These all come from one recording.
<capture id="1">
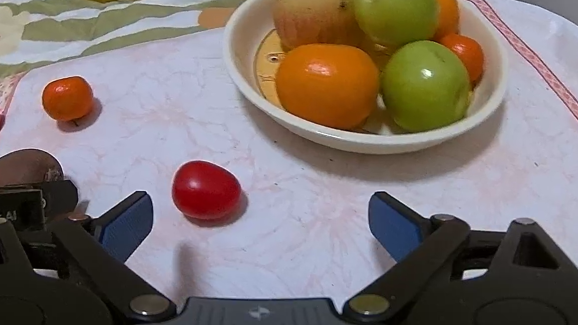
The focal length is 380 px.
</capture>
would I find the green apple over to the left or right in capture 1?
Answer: Right
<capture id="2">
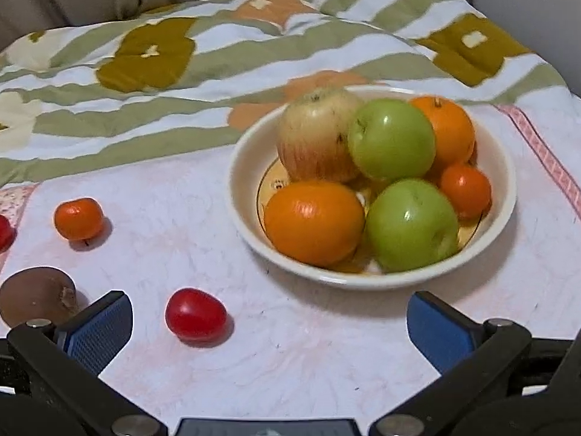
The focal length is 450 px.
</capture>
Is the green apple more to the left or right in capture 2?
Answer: Right
